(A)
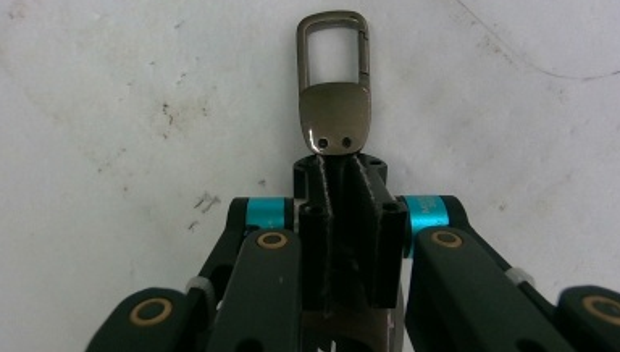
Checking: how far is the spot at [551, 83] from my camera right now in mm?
103 millimetres
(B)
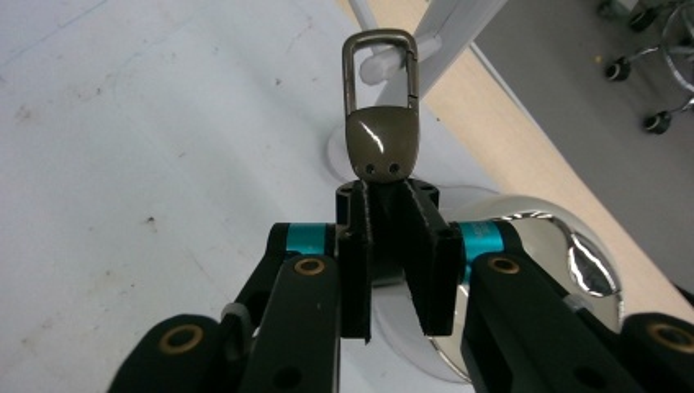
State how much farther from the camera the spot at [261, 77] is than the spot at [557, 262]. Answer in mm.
88 millimetres
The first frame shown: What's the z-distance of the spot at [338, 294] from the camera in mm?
87 millimetres
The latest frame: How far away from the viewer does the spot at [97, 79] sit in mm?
291 millimetres
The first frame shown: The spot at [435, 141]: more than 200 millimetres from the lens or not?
no
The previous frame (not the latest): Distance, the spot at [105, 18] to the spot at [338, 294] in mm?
116 millimetres
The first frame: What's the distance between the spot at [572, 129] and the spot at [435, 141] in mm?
39 millimetres
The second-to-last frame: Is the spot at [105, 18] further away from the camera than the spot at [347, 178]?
yes
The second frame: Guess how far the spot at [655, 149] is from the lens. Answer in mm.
1198 millimetres
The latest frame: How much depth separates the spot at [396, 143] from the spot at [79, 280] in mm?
149 millimetres
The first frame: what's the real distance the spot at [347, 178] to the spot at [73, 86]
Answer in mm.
102 millimetres
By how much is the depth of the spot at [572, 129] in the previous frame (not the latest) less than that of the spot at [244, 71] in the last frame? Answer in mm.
207 millimetres
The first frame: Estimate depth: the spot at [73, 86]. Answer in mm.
119 millimetres
